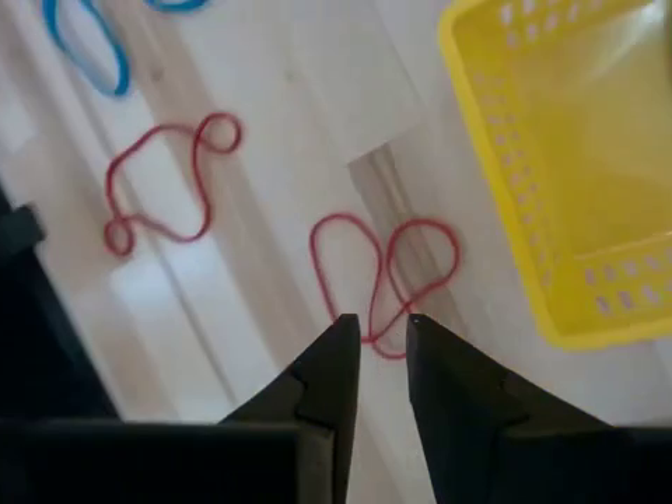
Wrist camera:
The yellow bin at (563, 210) sits 11.5 cm from the gripper's fingertips.
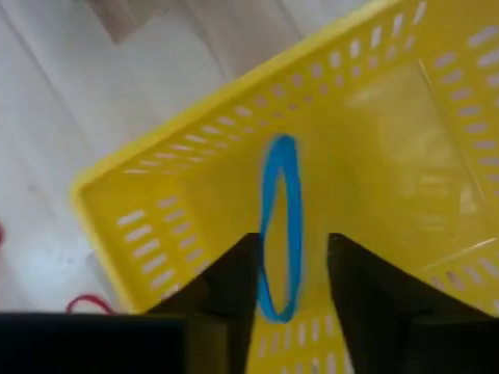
The yellow bin at (188, 178) sits 7.8 cm from the gripper's fingertips.
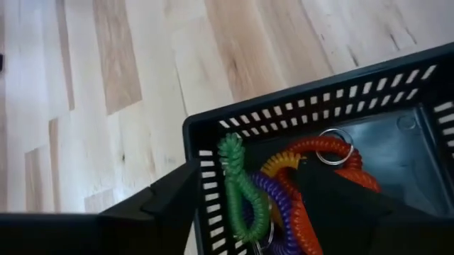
The green coil at (237, 185) sits 4.0 cm from the gripper's fingertips.
